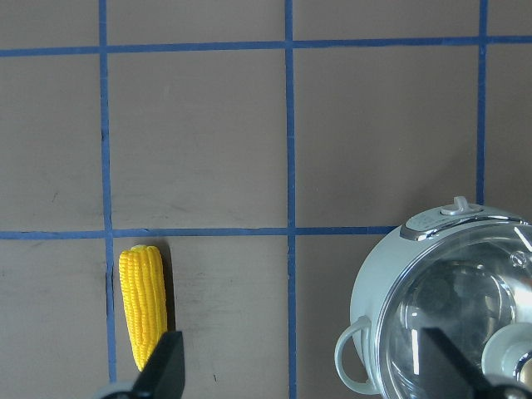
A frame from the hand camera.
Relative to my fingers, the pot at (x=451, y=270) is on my right.
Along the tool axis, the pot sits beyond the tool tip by twenty-nine centimetres.
